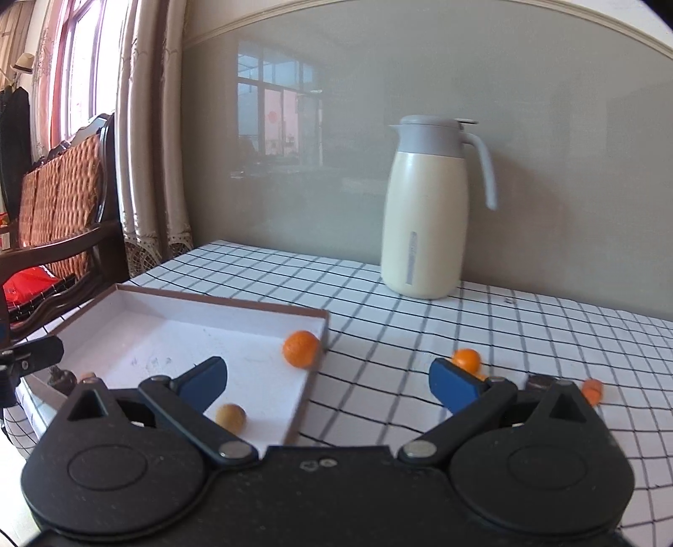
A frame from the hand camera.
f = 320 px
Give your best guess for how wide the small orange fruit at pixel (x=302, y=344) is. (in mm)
35
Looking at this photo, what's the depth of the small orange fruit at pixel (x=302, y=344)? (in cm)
31.0
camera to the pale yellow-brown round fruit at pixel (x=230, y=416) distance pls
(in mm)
233
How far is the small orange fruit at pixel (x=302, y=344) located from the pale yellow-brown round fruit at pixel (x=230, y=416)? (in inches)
4.2
